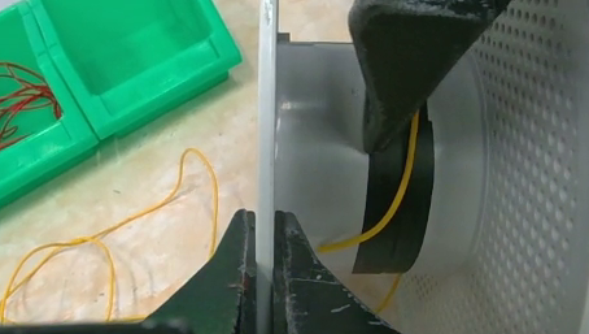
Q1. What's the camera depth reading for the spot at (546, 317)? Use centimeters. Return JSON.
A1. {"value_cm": 12.5}

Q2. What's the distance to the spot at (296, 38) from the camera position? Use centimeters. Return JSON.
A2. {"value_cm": 46.2}

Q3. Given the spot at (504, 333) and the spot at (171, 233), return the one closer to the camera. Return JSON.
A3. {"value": "spot at (504, 333)"}

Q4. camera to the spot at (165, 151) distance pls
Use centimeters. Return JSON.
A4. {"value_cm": 40.9}

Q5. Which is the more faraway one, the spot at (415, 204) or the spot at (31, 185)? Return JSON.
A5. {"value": "spot at (31, 185)"}

